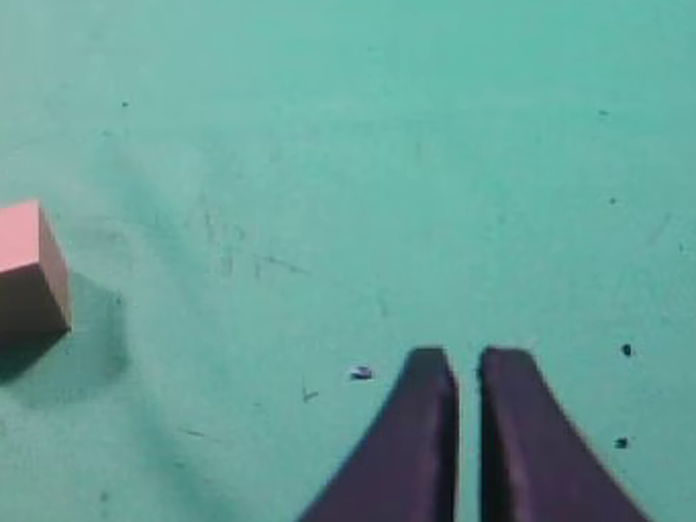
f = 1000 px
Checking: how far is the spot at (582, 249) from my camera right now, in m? 0.323 m.
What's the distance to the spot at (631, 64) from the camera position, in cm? 39.3 cm.
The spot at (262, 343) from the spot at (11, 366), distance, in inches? 3.0 in.
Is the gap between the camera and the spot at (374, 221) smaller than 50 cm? Yes.
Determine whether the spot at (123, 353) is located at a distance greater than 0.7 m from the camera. No.
